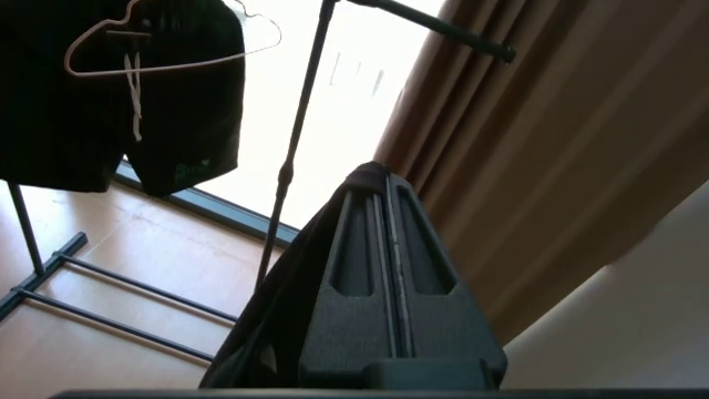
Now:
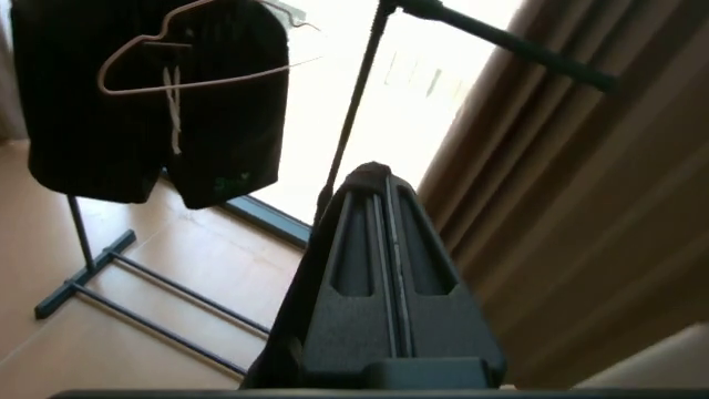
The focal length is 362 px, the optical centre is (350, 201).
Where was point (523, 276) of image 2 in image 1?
[466, 241]
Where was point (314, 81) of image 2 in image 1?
[265, 74]
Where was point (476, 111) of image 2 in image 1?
[415, 92]
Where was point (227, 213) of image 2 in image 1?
[183, 210]
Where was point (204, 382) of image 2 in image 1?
[172, 372]
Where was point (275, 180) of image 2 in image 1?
[235, 166]
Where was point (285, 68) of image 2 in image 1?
[241, 55]
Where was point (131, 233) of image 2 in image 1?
[82, 235]
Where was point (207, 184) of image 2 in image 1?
[168, 171]
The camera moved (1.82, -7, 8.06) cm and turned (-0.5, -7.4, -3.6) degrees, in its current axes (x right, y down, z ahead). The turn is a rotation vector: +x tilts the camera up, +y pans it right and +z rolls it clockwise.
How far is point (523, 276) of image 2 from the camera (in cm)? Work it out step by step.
Same point in image 1: (466, 241)
Lens distortion: small
Without the rotation = (466, 241) rotated by (0.5, 7.4, 3.6) degrees = (517, 249)
Shift in y = 249 - 276 = -27 px
Pixels from centre = 249 - 201 = 48 px
Depth = (focal length × move down - pixels from centre × move ahead) / shift = (362 × (-7) - 48 × 8.06) / (-27) = (-2534 - 386.88) / (-27) = -2920.88 / (-27) = 108.2 cm
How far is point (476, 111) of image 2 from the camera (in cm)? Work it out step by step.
Same point in image 1: (415, 92)
Lens distortion: small
Without the rotation = (415, 92) rotated by (0.5, 7.4, 3.6) degrees = (472, 91)
Shift in y = 91 - 111 = -20 px
Pixels from centre = 91 - 201 = -110 px
Depth = (focal length × move down - pixels from centre × move ahead) / shift = (362 × (-7) - (-110) × 8.06) / (-20) = (-2534 - (-886.6)) / (-20) = -1647.4 / (-20) = 82.4 cm
